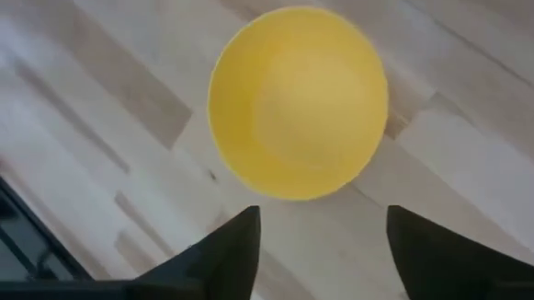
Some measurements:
How far would my fingertips travel in a straight line to get to the yellow bowl @ (299, 88)? Tell me briefly. Around 14.2 cm, I'd say.
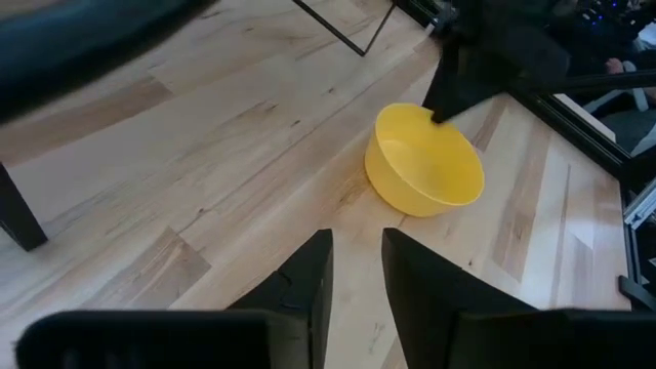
How far would my fingertips travel in a straight line to get to the yellow bowl @ (422, 163)? Tell me briefly. Around 26.9 cm, I'd say.
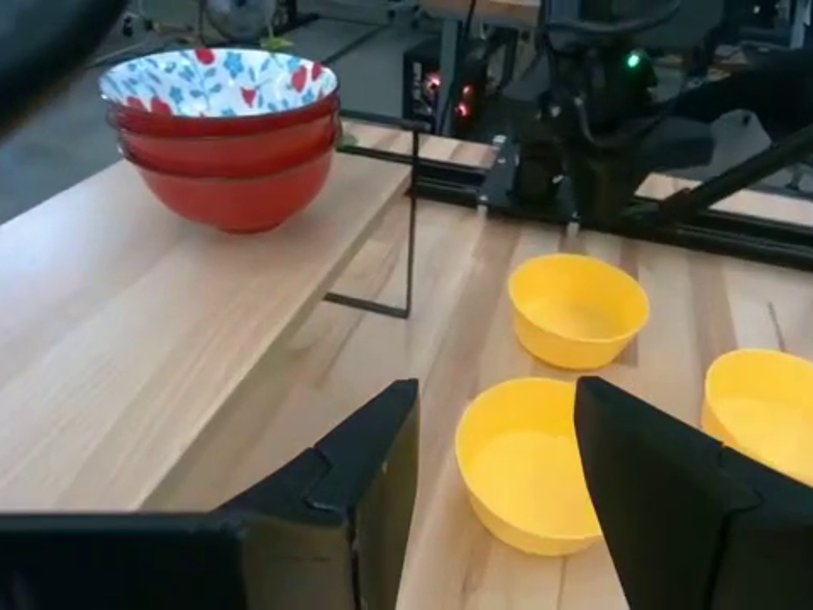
How far would my fingertips travel in a straight line to get to the yellow bowl @ (519, 458)? Tell me briefly. Around 28.8 cm, I'd say.
